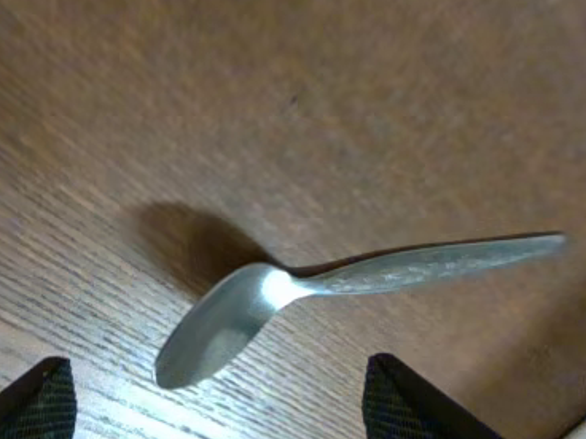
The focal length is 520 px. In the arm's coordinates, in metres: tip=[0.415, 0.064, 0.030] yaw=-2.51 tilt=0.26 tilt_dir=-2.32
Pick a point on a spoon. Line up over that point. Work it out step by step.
Spoon: pixel (230, 315)
Where the gripper would land: (189, 300)
Error right in the image ≈ 0.011 m
Error up in the image ≈ -0.008 m
Image right, in the arm's axes = (cos(yaw), sin(yaw)) = (cos(-2.51), sin(-2.51)) = (-0.807, -0.590)
Image up, in the arm's axes = (-sin(yaw), cos(yaw)) = (0.590, -0.807)
Move = error right × image right + error up × image up = 0.011 × (-0.807, -0.590) + (-0.008) × (0.590, -0.807) = (-0.014, 0.000) m
New position = tip + move = (0.415, 0.064) + (-0.014, 0.000) = (0.401, 0.064) m
Length of the move = √((-0.014)² + 0.000²) = 0.014 m
Lined up already (within 0.02 m)? 0.014 < 0.02, so yes
